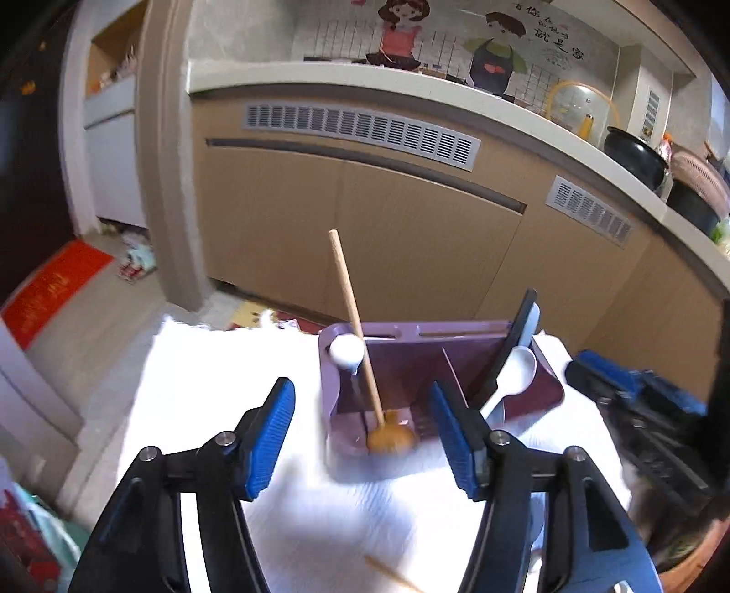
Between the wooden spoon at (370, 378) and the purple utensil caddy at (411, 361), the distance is 4.5 cm.
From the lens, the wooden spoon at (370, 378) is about 18.0 cm away.
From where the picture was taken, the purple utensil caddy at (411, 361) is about 21.1 cm away.
